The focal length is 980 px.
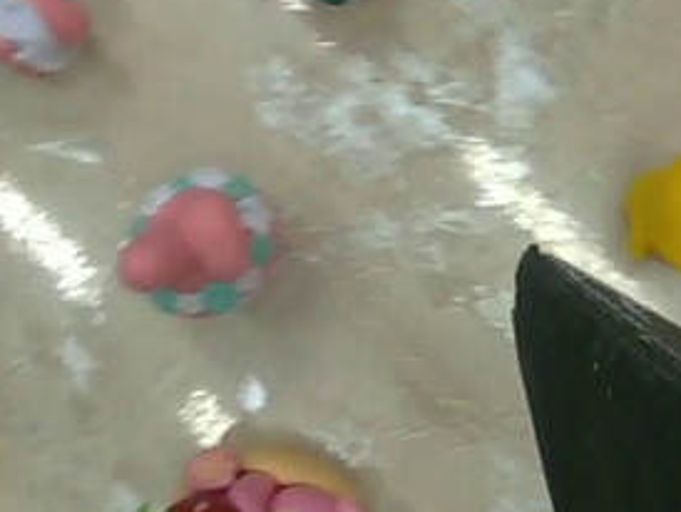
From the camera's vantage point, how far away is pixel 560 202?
1.023ft

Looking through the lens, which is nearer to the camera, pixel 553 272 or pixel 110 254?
pixel 553 272

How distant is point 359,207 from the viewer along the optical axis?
31.6cm

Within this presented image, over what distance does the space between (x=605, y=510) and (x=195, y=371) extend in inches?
8.50

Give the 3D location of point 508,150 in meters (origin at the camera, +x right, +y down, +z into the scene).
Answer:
(0.053, -0.034, 0.314)

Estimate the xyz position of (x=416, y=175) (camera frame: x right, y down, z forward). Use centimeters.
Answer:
(2.4, -2.6, 31.5)

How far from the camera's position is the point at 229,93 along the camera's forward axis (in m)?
0.320

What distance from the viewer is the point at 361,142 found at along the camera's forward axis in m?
0.317

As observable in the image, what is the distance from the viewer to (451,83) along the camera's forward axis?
0.315m

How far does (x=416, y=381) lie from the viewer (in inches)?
12.35

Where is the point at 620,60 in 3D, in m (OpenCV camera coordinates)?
(0.088, -0.062, 0.312)

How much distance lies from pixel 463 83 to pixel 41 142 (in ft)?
0.468

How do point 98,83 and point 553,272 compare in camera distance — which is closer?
point 553,272

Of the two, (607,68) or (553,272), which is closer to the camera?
(553,272)

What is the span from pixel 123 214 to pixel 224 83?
0.182 ft

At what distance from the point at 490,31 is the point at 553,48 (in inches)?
0.80

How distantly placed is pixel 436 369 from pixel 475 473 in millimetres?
33

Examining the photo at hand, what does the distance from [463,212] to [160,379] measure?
0.365 ft

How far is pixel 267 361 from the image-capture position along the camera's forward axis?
317 mm

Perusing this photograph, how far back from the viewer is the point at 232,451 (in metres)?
0.304

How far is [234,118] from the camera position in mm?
320
